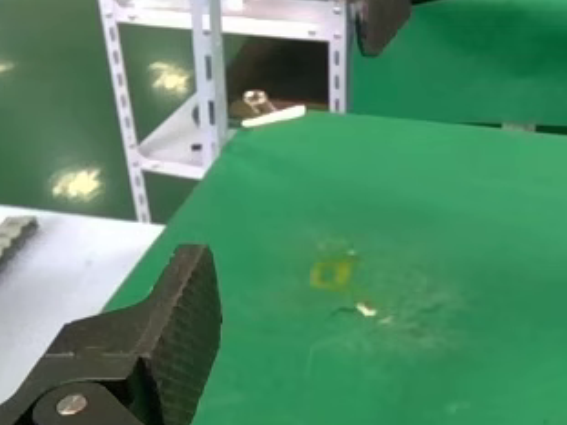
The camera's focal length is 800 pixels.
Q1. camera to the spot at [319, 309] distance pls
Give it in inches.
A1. 24.5

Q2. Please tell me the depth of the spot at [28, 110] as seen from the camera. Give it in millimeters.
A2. 2693

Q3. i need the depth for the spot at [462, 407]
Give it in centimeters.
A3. 52.6

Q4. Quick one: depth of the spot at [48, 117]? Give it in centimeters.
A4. 263.9

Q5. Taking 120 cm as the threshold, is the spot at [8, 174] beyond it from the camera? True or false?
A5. true

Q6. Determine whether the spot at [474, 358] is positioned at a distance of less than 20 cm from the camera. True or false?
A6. false

